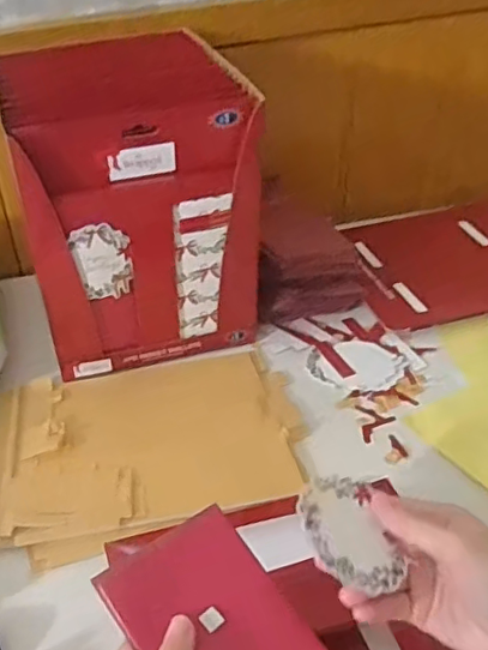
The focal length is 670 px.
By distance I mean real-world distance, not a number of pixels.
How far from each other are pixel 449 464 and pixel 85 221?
36.1cm

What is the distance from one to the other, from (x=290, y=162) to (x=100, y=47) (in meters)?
0.272

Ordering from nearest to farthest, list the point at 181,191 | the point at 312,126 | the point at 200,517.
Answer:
the point at 200,517
the point at 181,191
the point at 312,126

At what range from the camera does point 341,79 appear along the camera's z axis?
866 mm

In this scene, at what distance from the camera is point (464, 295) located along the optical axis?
0.750m

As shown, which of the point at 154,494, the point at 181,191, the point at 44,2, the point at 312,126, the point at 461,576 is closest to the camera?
the point at 461,576

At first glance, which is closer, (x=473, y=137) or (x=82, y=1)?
(x=82, y=1)

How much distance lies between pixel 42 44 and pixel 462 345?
1.695ft

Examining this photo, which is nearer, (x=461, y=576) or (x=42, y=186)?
(x=461, y=576)

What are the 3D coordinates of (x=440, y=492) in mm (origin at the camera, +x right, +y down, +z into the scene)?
(156, 136, 538)

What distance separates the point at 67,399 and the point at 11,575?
0.615ft

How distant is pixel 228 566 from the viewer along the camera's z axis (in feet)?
1.230

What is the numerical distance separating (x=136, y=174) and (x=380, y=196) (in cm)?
44.7

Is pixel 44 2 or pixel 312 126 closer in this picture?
pixel 44 2

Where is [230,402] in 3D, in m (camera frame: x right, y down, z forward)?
(-0.013, 0.074, 0.617)

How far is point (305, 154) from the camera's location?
35.02 inches

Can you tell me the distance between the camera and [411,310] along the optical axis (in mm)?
733

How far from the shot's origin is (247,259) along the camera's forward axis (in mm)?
640

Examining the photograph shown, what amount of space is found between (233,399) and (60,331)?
17.4 centimetres

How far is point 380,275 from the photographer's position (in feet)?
2.602

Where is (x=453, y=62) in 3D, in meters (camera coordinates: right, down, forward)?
(0.247, -0.305, 0.892)

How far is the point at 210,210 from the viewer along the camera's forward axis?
60.2 cm

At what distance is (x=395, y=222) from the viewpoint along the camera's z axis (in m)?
0.866
